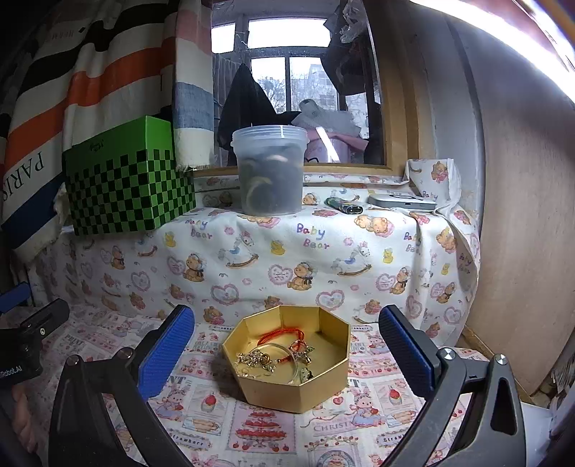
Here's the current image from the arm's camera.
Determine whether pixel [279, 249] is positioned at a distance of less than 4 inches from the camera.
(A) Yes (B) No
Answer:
(B)
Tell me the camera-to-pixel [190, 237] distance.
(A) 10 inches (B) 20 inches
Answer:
(A)
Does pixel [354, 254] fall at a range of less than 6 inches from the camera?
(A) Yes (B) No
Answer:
(B)
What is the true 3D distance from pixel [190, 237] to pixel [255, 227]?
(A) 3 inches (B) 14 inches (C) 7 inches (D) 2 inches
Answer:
(A)
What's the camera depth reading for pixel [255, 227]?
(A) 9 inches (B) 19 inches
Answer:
(A)
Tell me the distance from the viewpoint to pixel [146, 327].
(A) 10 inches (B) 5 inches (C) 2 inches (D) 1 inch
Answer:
(A)
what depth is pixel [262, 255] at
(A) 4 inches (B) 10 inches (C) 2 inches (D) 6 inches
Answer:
(B)
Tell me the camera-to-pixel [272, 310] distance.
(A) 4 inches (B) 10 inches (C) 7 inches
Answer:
(B)
